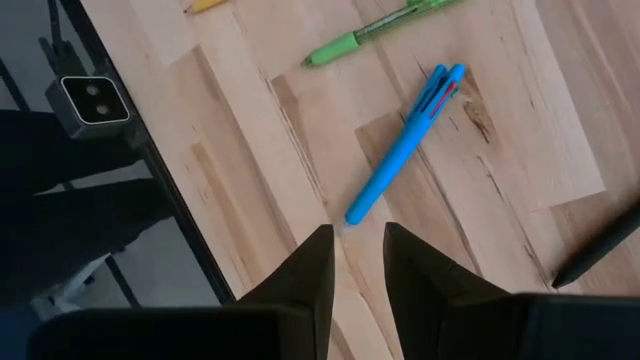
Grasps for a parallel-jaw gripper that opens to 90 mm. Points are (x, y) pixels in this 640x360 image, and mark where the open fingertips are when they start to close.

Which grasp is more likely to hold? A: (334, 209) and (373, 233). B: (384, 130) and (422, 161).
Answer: B

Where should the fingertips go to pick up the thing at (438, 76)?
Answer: [[379, 137], [422, 165]]

